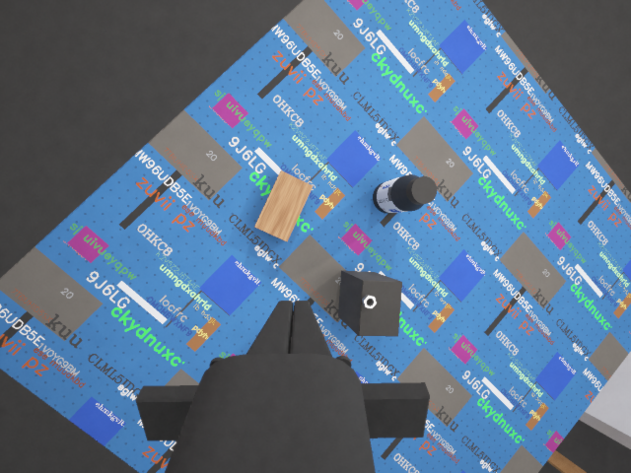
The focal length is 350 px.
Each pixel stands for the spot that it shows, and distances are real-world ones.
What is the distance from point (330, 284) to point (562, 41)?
167.1cm

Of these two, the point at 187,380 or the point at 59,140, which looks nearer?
the point at 187,380

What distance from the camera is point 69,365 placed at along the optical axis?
40.1 cm

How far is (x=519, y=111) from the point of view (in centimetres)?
51.2

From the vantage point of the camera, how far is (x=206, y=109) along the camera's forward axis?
0.424 m

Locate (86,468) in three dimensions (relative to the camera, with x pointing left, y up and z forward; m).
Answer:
(0.750, -0.760, 1.132)

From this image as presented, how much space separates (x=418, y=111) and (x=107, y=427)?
0.563 metres

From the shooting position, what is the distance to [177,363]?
42.5 centimetres

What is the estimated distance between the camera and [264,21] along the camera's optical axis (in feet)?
3.958

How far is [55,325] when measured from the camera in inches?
15.64

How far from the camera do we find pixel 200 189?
16.73 inches

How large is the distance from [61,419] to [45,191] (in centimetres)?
73.1

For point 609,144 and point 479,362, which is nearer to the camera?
point 479,362

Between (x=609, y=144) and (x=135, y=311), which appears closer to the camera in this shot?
(x=135, y=311)

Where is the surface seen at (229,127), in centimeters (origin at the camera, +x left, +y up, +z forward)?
(10.7, 13.5, 43.0)

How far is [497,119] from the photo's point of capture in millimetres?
505

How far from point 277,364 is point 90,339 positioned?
0.417 metres

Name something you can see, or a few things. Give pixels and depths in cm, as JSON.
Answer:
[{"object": "nut", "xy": [372, 304], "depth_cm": 37.7}, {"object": "bottle", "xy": [404, 193], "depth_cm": 38.9}, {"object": "block", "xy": [283, 206], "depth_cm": 42.4}]
